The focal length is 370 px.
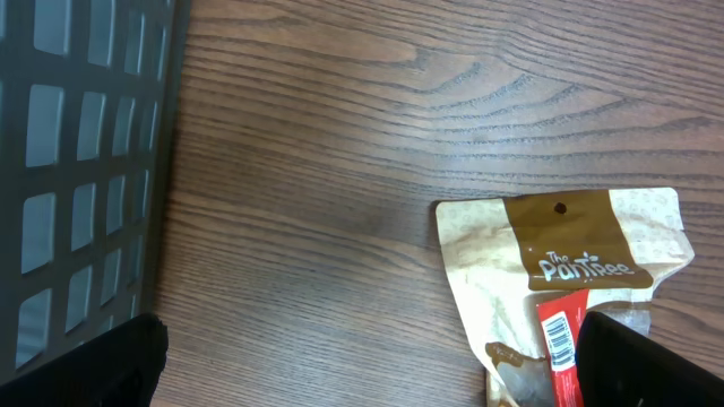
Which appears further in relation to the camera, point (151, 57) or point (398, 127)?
point (398, 127)

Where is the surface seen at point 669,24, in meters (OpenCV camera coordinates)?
(0.188, -0.112, 0.224)

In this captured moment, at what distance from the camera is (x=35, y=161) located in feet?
0.390

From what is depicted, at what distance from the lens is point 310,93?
0.235 m

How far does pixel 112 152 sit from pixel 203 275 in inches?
4.71

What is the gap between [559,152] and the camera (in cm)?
23.8

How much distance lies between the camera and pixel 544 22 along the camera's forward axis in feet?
0.740

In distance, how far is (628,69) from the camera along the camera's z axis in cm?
22.9

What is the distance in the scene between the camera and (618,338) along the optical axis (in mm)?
74

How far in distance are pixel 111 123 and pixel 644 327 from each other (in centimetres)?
33.9

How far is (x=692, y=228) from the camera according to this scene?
9.60 inches

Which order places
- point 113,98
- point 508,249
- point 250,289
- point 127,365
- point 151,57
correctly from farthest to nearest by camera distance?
point 250,289
point 508,249
point 151,57
point 113,98
point 127,365

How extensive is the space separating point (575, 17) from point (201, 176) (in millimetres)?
259

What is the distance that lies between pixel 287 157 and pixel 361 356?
150 mm

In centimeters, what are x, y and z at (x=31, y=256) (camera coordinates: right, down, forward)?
(-11.4, 1.7, 12.5)

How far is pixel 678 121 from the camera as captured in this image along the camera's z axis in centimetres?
23.3

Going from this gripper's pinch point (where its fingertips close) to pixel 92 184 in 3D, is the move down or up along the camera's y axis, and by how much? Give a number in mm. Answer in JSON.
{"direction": "up", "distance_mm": 42}

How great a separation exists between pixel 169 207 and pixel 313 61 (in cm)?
13.8

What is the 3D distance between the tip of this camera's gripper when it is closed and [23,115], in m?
0.120

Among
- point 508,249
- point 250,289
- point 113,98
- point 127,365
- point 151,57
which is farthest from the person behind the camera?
point 250,289

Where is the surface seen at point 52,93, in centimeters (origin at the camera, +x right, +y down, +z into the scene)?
(-10.3, -3.7, 12.1)

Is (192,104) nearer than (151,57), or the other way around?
(151,57)

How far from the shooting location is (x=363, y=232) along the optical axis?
0.818 feet

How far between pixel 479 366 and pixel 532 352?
44 millimetres

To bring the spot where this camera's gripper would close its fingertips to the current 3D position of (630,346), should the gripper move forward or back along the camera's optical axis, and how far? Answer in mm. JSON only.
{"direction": "back", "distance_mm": 24}

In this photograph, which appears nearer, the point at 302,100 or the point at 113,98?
the point at 113,98

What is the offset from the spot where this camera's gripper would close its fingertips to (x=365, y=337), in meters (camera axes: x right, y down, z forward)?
(0.003, 0.061, 0.167)
